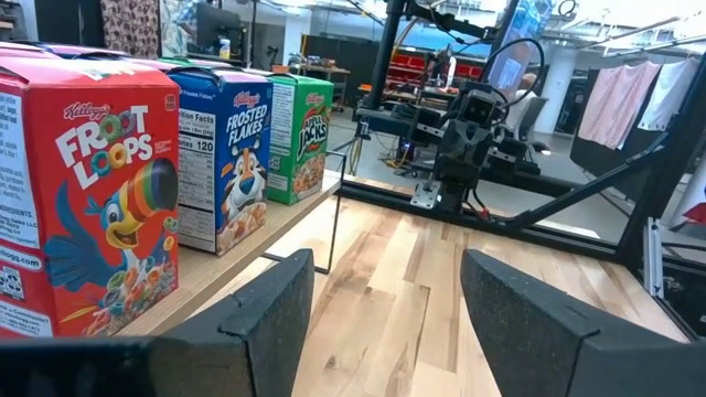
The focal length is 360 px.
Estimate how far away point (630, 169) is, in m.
0.66
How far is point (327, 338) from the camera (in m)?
0.40
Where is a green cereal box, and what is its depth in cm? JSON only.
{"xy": [302, 94], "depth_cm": 33.2}
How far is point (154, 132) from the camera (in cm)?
16.8
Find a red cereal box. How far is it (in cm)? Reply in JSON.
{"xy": [89, 110], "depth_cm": 13.4}
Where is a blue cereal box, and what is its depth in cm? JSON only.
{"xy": [226, 97], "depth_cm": 22.2}
